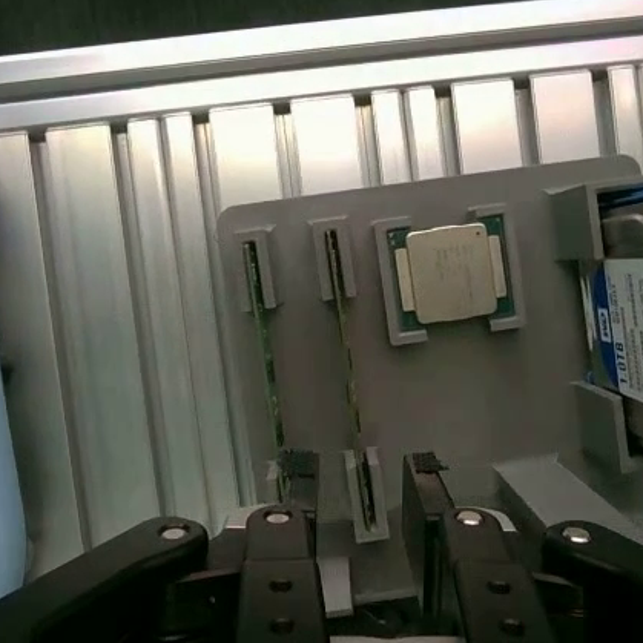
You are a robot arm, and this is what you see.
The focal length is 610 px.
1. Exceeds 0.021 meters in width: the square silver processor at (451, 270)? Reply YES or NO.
YES
